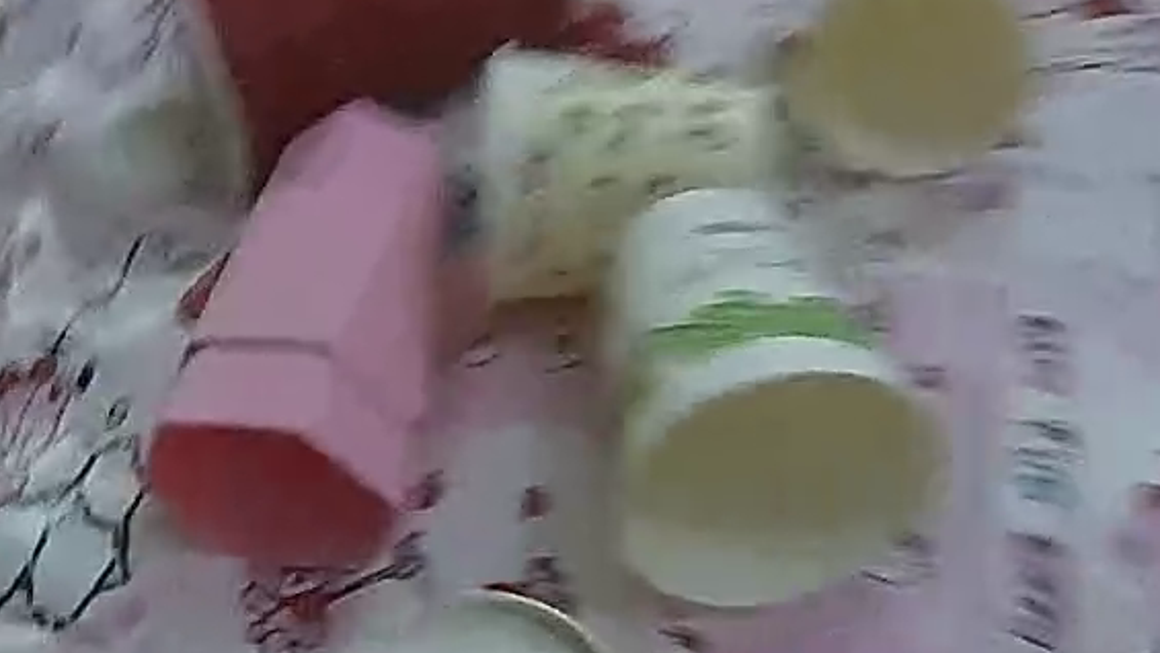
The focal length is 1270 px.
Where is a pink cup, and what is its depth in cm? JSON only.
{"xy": [298, 403], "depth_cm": 28.5}
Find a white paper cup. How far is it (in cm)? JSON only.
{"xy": [779, 448], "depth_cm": 26.0}
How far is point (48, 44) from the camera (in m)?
0.48
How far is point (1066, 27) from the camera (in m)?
0.39
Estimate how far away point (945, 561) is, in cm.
28.3
